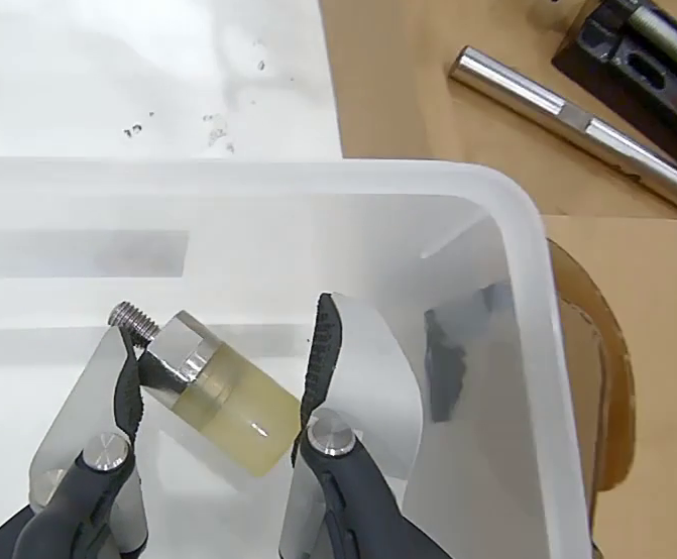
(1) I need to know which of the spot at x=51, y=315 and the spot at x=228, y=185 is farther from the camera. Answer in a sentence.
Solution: Comparing the spot at x=51, y=315 with the spot at x=228, y=185, the object at greater depth is the spot at x=51, y=315.
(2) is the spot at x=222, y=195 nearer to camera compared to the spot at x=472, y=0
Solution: yep
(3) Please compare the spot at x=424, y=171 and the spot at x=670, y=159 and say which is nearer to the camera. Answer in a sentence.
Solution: The nearer to the camera, of the spot at x=424, y=171 and the spot at x=670, y=159, is the spot at x=424, y=171.
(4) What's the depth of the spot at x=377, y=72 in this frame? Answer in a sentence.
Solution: Relative to the camera, the spot at x=377, y=72 sits at a depth of 18.4 cm.
